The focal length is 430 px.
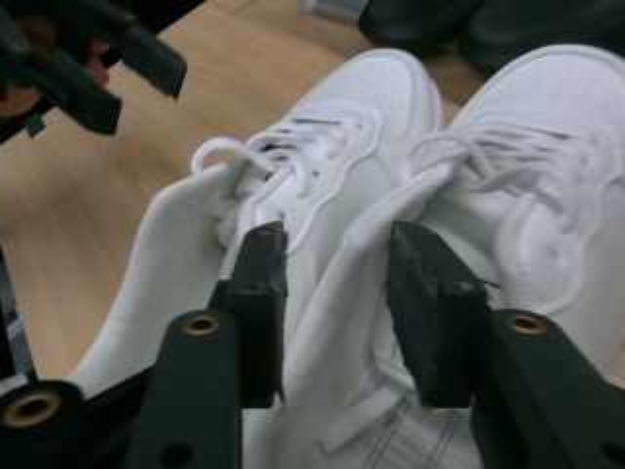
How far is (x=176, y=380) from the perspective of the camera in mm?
58

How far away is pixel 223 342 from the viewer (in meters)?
0.066

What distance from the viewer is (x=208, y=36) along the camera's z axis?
0.463 metres

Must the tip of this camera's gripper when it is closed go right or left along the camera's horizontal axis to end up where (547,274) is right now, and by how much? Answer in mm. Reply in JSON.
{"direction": "right", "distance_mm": 57}

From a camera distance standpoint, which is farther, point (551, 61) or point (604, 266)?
point (551, 61)

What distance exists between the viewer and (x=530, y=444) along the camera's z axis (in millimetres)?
54

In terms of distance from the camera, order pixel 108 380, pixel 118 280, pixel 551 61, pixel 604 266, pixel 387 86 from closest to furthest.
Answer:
pixel 604 266, pixel 108 380, pixel 551 61, pixel 387 86, pixel 118 280

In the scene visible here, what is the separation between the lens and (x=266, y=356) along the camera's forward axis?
77 mm

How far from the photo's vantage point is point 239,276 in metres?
0.080

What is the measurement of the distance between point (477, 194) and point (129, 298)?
0.141 m

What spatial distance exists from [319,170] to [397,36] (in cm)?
17.9

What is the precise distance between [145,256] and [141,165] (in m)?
0.219

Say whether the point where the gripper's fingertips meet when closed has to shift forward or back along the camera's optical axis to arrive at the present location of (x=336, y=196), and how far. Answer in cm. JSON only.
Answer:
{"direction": "forward", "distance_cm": 5.5}

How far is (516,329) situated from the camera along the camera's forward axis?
0.069m

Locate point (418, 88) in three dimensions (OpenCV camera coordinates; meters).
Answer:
(0.059, -0.081, 0.237)

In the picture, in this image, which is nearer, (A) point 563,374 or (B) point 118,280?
(A) point 563,374

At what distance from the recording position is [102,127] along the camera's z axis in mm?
199

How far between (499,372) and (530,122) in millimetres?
137

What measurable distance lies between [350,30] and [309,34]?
0.042m

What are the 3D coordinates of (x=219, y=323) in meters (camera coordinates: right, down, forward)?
(-0.015, 0.015, 0.070)

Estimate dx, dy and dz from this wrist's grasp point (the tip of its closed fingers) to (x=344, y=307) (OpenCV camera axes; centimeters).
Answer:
(0.4, 1.7, 2.4)

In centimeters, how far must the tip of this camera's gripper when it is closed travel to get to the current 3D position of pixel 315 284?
3.8

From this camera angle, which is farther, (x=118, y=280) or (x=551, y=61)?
(x=118, y=280)

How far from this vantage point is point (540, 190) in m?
0.131

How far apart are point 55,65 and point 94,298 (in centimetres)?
16.1

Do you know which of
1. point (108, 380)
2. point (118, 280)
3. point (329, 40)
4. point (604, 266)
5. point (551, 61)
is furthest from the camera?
point (329, 40)

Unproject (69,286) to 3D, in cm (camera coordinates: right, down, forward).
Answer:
(-17.6, 3.8, 30.3)
